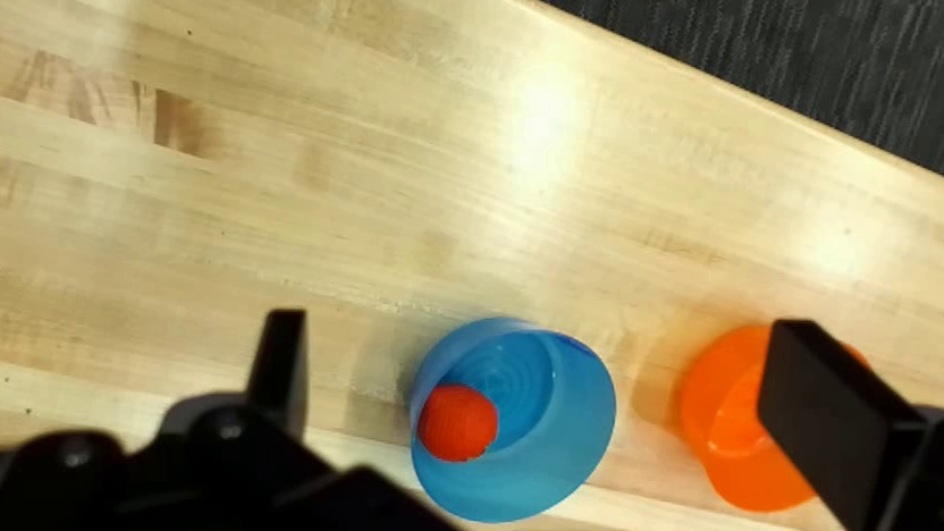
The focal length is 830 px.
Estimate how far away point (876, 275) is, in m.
0.547
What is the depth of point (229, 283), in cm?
43.5
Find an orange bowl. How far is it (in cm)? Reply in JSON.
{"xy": [707, 403], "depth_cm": 51.6}
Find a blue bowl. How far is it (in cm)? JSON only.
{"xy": [539, 474], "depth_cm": 49.4}
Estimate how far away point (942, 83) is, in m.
1.785
